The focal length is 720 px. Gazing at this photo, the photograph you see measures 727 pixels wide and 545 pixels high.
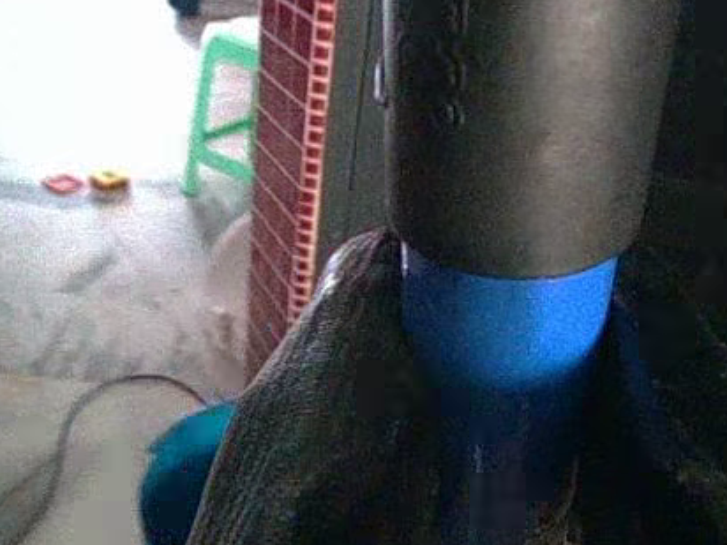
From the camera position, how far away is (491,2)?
0.175ft

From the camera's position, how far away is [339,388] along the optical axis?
0.06 m

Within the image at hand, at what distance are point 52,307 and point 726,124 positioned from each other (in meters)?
1.18

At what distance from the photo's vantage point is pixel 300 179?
853 mm

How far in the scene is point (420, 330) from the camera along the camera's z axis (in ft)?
0.23

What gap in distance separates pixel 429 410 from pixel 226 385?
1.22 m

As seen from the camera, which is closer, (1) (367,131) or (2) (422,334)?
(2) (422,334)

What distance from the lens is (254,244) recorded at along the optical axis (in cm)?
101.6

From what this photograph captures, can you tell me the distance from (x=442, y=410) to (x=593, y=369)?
0.02 m

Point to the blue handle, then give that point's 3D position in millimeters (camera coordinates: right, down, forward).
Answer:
(507, 376), at (13, 10, 66)

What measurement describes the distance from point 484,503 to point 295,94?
2.548 ft

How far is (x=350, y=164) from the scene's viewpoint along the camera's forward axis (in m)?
0.85

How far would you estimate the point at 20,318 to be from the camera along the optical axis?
52.92 inches

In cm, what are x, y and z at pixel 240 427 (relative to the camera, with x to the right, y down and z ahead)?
(-1.1, 1.4, 6.6)

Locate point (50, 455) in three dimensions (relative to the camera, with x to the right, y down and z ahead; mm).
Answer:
(-455, 266, 1108)

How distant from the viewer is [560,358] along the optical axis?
0.218 ft

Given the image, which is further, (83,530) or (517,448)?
(83,530)

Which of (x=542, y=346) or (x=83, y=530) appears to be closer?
(x=542, y=346)
